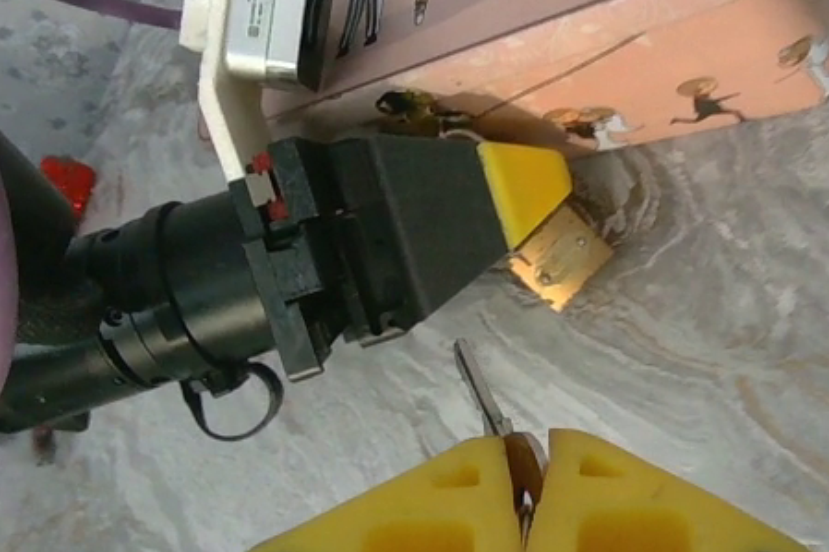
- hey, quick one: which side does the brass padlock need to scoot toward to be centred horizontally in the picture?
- Left
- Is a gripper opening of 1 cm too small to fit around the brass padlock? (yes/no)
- Yes
